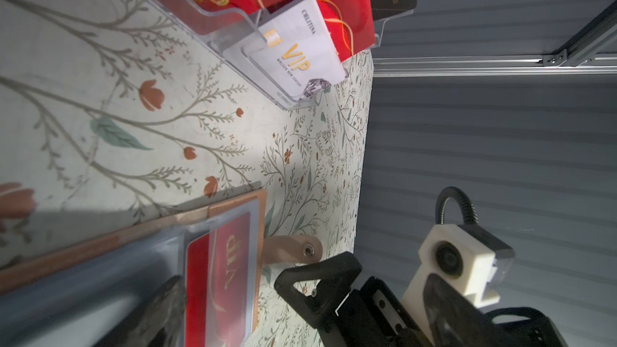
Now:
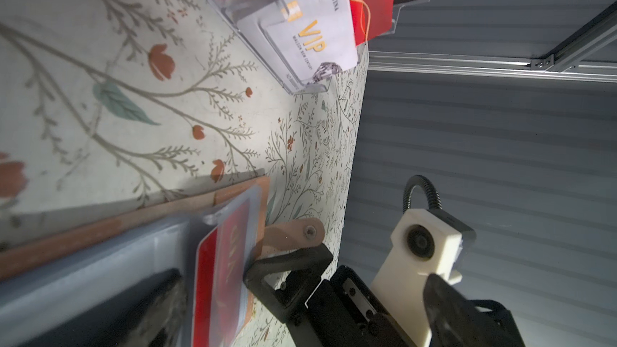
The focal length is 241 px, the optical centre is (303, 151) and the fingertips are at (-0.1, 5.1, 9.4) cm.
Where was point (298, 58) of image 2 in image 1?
[286, 77]
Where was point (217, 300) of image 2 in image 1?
[214, 305]
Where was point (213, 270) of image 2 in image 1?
[207, 276]
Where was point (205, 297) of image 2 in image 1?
[199, 302]
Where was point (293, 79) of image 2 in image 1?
[285, 97]
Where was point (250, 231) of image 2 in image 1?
[252, 242]
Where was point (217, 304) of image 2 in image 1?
[215, 309]
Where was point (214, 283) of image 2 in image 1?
[209, 289]
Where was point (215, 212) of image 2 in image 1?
[207, 225]
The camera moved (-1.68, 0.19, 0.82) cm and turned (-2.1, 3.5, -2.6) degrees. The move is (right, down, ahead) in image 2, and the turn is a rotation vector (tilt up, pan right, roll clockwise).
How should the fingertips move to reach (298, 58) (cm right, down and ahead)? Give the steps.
Match in image 1: (286, 77)
Lens distortion: small
With the camera's turn undone = (286, 77) rotated by (2.1, -3.5, 2.6) degrees = (274, 66)
Disparity in x = 274 - 298 = -24 px
Pixels from centre = 274 - 303 = -29 px
Depth = (focal length · move right - pixels from centre · move ahead) / disparity = (241 · (-1.68) - (-29) · 0.82) / (-24) = (-404.88 - (-23.78)) / (-24) = -381.1 / (-24) = 15.9 cm
Right of the camera ≈ -0.3 cm
Down from the camera ≈ -5.7 cm
Offset = (right, down, depth) - fingertips = (-0.3, -5.7, 15.9) - (-0.1, 5.1, 9.4) = (-0.2, -10.8, 6.5) cm
Between the fingers? no
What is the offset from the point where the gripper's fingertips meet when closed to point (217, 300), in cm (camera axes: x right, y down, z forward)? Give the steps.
Match in image 1: (214, 305)
Lens distortion: small
With the camera's turn undone = (214, 305) rotated by (2.1, -3.5, 2.6) degrees = (192, 292)
Disparity in x = 192 - 217 = -25 px
Pixels from centre = 192 - 303 = -111 px
Depth = (focal length · move right - pixels from centre · move ahead) / disparity = (241 · (-1.68) - (-111) · 0.82) / (-25) = (-404.88 - (-91.02)) / (-25) = -313.86 / (-25) = 12.6 cm
Right of the camera ≈ -4.5 cm
Down from the camera ≈ 7.3 cm
Offset = (right, down, depth) - fingertips = (-4.5, 7.3, 12.6) - (-0.1, 5.1, 9.4) = (-4.4, 2.2, 3.2) cm
Between the fingers? no
